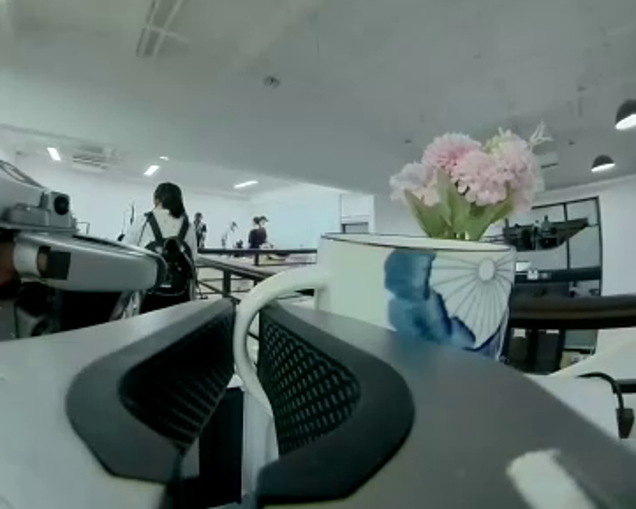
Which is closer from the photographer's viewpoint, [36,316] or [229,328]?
[229,328]

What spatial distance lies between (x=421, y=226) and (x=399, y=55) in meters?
3.698

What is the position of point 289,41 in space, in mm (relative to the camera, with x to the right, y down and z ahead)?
(-221, -2481, 2474)

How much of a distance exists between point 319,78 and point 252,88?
99.6 centimetres

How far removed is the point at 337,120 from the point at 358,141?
2.055 feet

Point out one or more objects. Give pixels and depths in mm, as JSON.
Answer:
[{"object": "thin white handle", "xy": [247, 377], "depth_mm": 117}]

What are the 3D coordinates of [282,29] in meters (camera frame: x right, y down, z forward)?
(-0.275, -2.457, 2.235)

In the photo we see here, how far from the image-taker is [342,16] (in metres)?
2.167

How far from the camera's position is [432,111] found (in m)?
4.268

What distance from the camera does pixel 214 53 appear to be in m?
2.482

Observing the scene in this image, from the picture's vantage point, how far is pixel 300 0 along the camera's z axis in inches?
74.21

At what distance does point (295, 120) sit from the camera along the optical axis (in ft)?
11.969

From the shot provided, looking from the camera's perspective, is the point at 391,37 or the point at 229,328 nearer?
the point at 229,328

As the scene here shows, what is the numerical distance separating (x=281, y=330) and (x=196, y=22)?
329.1 centimetres

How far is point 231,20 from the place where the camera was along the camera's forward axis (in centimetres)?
199.0

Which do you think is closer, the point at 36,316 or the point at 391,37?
the point at 36,316

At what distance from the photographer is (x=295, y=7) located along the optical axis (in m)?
1.962

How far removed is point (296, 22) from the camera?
2185mm
